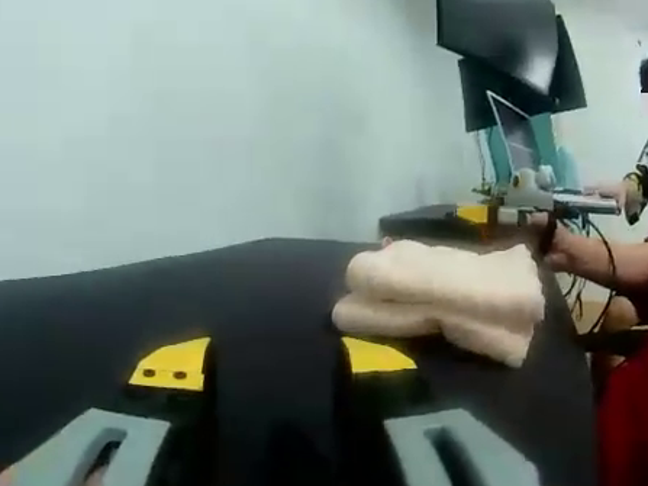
<question>Estimate how far from the lens pixel (528, 110) is.
[a] 78.4 cm
[b] 166.7 cm</question>
<answer>a</answer>
<question>depth from camera for the folded towel located at (444, 299)
[a] 22.1 cm
[b] 45.7 cm</question>
<answer>a</answer>
<question>need distance the folded towel located at (444, 299) to pixel (73, 110)
[a] 151.3 cm
[b] 40.2 cm
[c] 62.6 cm
[d] 97.3 cm</question>
<answer>c</answer>
<question>Quick one: depth of pixel (223, 215)?
[a] 47.8 cm
[b] 71.0 cm
[c] 105.3 cm</question>
<answer>b</answer>
<question>In this photo, does pixel (344, 261) lie less than 30 cm from the point the shot was taken from?
[a] No
[b] Yes</question>
<answer>a</answer>
<question>Say the depth of pixel (96, 134).
[a] 42.9 cm
[b] 19.8 cm</question>
<answer>a</answer>
<question>Depth to pixel (26, 318), please.
[a] 34.2 cm
[b] 20.5 cm</question>
<answer>b</answer>
